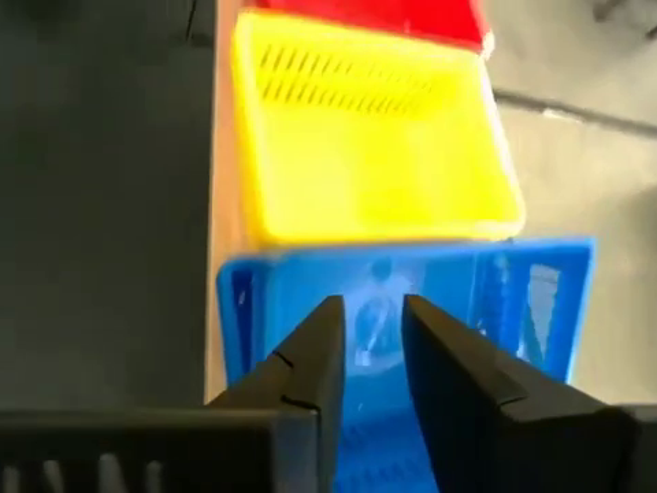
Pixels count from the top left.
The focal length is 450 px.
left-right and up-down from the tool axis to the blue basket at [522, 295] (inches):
right: 3.3, down: 2.1
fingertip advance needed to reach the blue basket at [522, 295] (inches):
4.5
